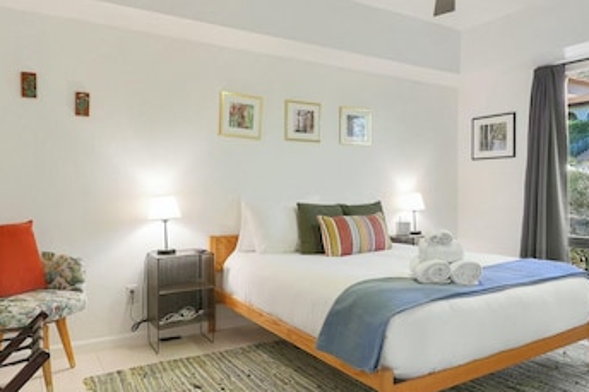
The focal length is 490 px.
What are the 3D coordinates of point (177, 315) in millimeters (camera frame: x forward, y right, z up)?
(3794, -826, -886)

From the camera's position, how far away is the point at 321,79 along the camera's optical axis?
4.56 metres

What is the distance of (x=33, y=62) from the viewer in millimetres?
3580

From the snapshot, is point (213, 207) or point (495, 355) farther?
point (213, 207)

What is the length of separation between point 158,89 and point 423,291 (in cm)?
265

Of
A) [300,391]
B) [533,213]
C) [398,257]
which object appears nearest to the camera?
[300,391]

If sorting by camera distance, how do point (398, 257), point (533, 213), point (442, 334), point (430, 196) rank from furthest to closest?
point (430, 196) → point (533, 213) → point (398, 257) → point (442, 334)

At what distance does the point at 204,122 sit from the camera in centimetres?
408

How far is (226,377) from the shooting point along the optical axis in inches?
122

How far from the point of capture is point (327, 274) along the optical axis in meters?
2.83

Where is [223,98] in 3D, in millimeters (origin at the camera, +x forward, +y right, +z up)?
(4138, -543, 795)

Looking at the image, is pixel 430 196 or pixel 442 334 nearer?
pixel 442 334

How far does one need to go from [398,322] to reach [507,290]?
757 millimetres

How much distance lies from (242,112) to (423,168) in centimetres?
210

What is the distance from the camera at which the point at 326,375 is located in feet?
9.85

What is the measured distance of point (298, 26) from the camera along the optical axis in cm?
393

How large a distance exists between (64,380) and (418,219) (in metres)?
3.43

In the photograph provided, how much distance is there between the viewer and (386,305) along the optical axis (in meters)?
2.13

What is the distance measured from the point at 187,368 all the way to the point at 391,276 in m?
1.50

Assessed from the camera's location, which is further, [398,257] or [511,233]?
[511,233]

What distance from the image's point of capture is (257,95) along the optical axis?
4.28 meters

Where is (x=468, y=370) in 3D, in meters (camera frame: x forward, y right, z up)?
(2.23, 0.84, -0.84)

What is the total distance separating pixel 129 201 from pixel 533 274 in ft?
9.41
